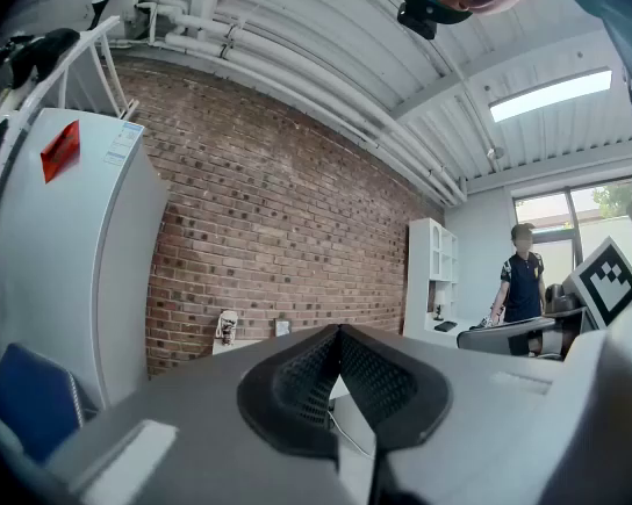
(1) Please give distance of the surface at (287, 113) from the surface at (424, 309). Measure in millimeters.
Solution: ~2129 mm
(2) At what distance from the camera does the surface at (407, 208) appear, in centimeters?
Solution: ~187.6 cm
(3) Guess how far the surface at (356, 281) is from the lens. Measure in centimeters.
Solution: ~141.8 cm
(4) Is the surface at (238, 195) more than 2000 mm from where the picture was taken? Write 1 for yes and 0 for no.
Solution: 0
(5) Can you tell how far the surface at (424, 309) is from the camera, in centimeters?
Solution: ~147.3 cm
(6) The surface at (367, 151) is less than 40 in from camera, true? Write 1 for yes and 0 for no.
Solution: 0
